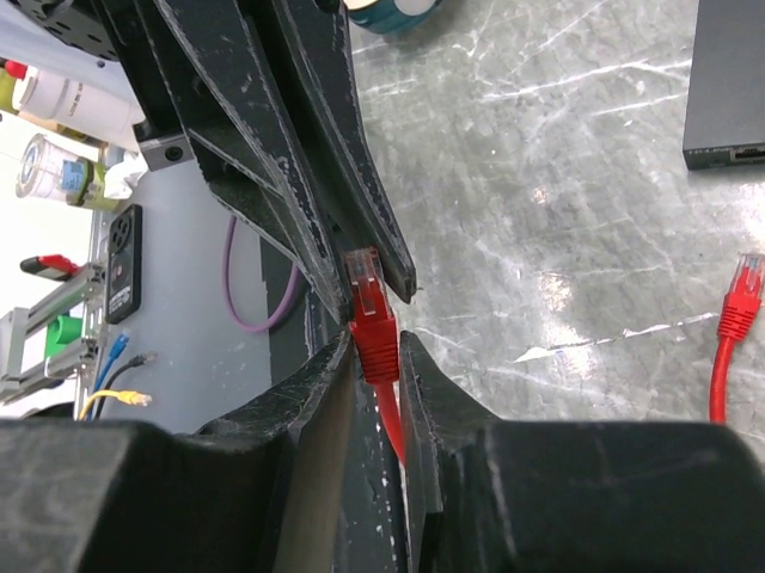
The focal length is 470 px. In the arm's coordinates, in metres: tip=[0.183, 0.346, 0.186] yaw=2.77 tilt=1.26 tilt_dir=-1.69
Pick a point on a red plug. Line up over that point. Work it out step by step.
Red plug: at (366, 293)
Where the gripper would land: (558, 382)
Error right in the picture ≈ 0.013 m (as if seen from straight overhead; perspective puts the point's pixel left of the landing spot)
Error up in the picture ≈ 0.010 m
Picture right, in the arm's axes = (cos(yaw), sin(yaw)) = (cos(2.77), sin(2.77)) = (-0.932, 0.363)
Picture up, in the arm's axes = (-sin(yaw), cos(yaw)) = (-0.363, -0.932)
Move = error right × picture right + error up × picture up = 0.013 × (-0.932, 0.363) + 0.010 × (-0.363, -0.932) = (-0.016, -0.005) m
New position = tip + move = (0.183, 0.346) + (-0.016, -0.005) = (0.167, 0.341) m
Length of the move = √((-0.016)² + (-0.005)²) = 0.017 m
Lined up before the move (within 0.02 m)? 0.017 < 0.02, so yes
